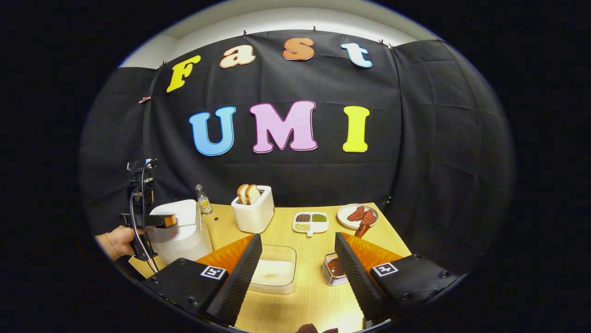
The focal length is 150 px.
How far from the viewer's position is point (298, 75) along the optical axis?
678 millimetres

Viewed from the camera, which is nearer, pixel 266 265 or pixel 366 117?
pixel 266 265

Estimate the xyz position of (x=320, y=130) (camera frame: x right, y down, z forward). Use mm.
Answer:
(136, -245, 778)

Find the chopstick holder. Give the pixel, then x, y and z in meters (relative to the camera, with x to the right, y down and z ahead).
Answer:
(334,272), at (0.102, 0.311, 0.295)

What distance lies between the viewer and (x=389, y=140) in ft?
2.600

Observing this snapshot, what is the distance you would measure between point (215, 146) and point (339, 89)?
822 mm

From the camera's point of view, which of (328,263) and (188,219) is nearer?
(328,263)

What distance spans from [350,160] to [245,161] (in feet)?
2.004

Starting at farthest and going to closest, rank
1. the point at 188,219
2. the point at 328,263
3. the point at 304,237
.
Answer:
1. the point at 304,237
2. the point at 188,219
3. the point at 328,263

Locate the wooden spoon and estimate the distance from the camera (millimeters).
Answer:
(358, 231), 343 millimeters

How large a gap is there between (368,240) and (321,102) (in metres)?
0.788

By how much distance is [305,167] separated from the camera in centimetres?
83.6

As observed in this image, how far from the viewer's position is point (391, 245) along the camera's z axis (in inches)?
15.67

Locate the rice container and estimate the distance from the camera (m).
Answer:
(274,274), 0.336 m

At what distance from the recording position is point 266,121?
2.490ft

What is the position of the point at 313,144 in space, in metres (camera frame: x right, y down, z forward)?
(0.098, -0.162, 0.799)

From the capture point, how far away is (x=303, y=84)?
27.43 inches

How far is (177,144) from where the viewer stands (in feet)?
2.379

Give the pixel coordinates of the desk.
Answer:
(314, 295)

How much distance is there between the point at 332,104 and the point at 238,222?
82.0 centimetres

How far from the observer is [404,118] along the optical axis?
0.729 meters
